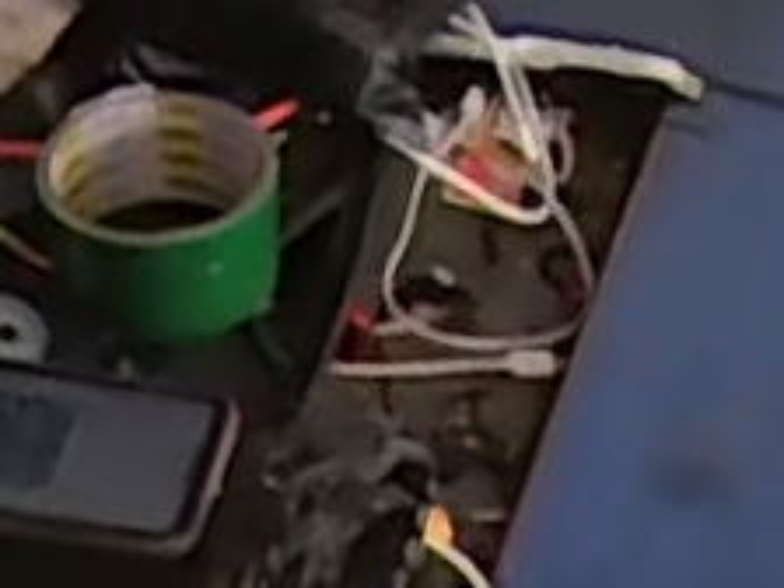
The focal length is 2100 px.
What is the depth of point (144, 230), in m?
0.752
